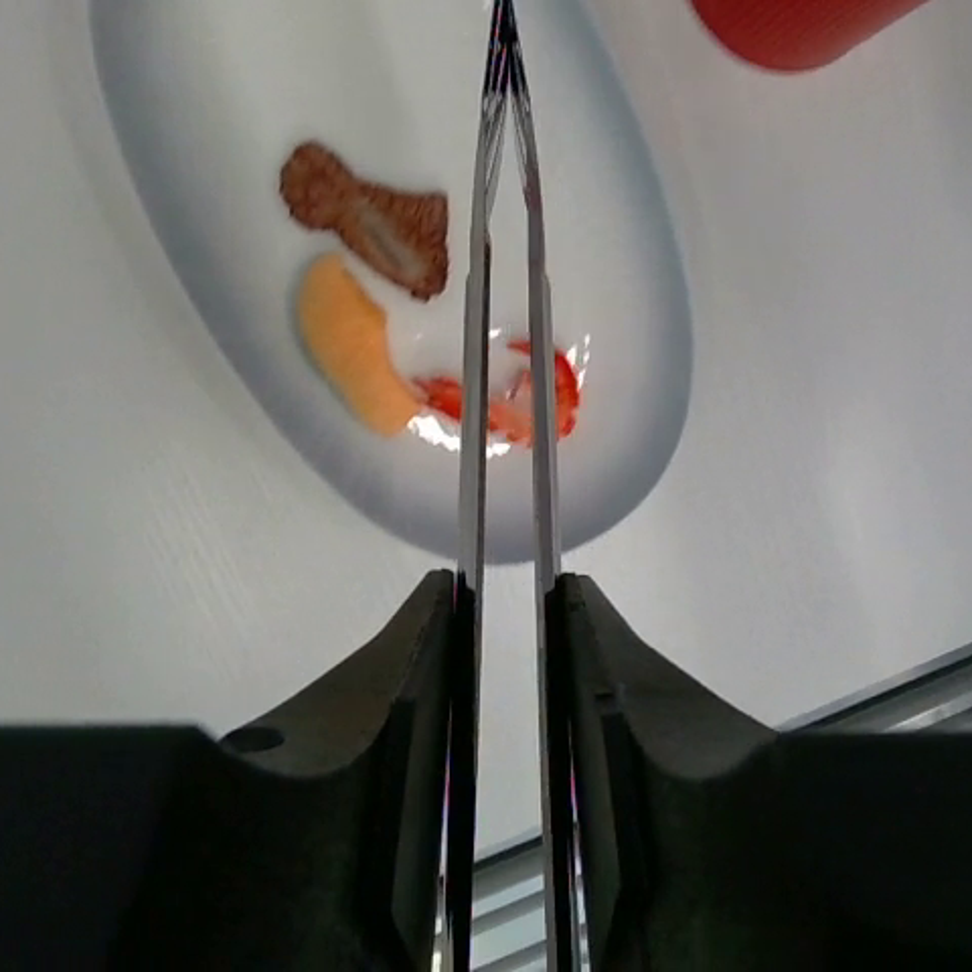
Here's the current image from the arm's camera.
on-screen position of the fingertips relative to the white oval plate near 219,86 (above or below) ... below
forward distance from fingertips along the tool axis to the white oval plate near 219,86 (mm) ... 245
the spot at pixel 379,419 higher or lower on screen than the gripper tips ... higher
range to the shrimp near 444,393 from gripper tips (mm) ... 212
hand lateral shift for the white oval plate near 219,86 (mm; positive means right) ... -122
